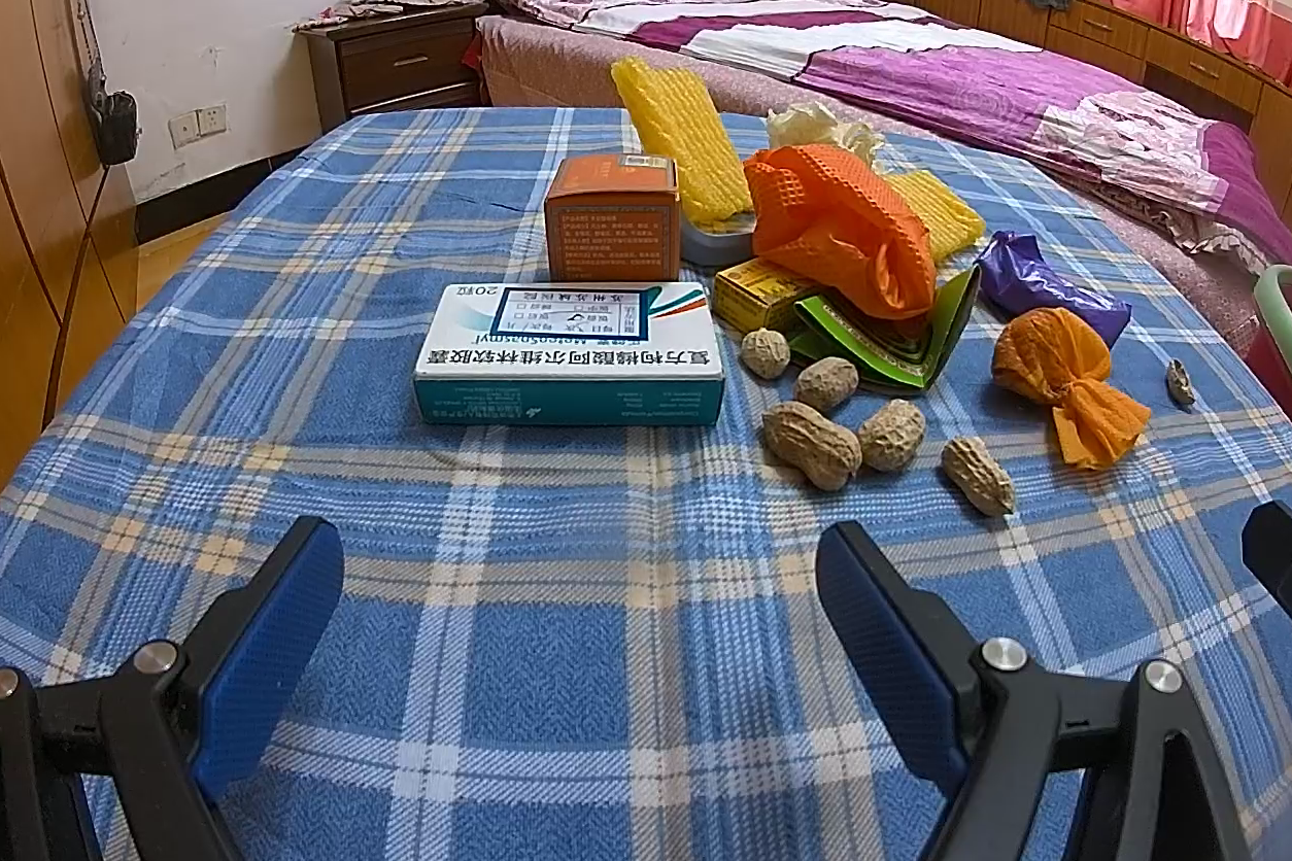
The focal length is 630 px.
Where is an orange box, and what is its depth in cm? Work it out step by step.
Pixel: (610, 205)
Endpoints: (545, 217), (679, 217)
Size in pixels = 679 - 545 = 134 px
Actual size: about 4.4 cm
Depth = focal length * actual size / size in pixels = 630 * 4.4 / 134 = 20.7 cm
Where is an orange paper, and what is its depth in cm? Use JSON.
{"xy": [834, 224], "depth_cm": 21.3}
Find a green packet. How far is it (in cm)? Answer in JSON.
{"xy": [902, 358], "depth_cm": 20.5}
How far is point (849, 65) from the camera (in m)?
0.929
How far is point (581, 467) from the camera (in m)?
0.175
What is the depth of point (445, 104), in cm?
164.3
